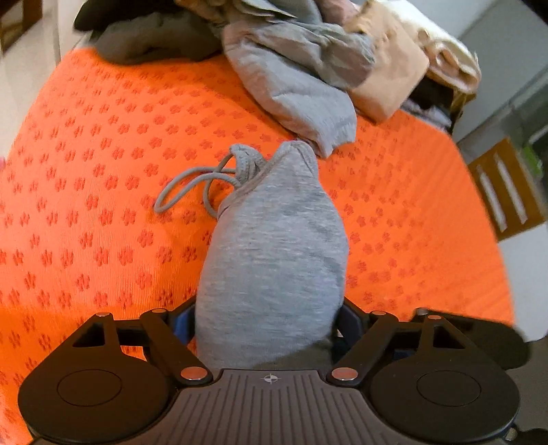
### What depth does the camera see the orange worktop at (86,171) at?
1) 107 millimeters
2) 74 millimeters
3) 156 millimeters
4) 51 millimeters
3

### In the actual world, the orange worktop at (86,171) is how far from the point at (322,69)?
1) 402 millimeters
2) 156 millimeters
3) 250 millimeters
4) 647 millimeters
3

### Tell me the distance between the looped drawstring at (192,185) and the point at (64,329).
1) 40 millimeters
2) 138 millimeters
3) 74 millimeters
2

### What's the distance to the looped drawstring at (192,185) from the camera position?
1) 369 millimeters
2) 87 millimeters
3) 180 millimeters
3

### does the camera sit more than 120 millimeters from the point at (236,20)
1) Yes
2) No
1

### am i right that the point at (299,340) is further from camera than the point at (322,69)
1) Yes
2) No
2

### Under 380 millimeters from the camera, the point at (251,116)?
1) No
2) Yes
2

